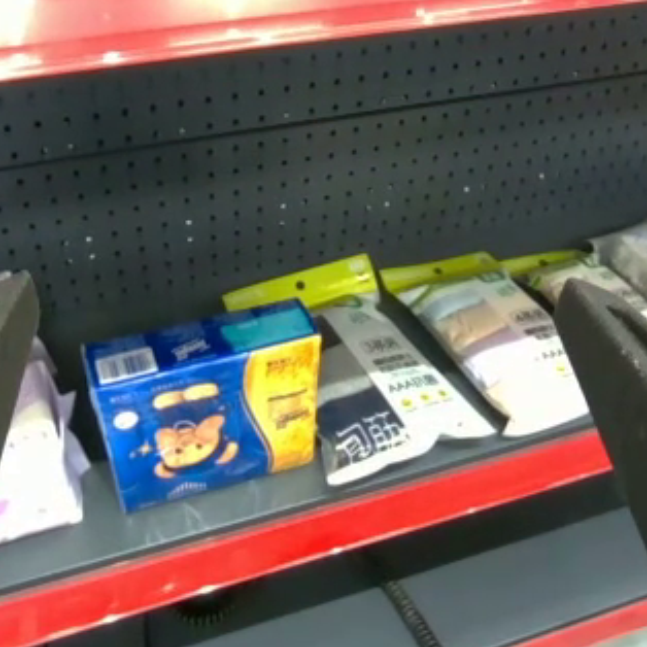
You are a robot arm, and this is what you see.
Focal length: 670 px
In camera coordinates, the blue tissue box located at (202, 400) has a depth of 466 millimeters.
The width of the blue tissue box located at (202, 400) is 156 millimeters.
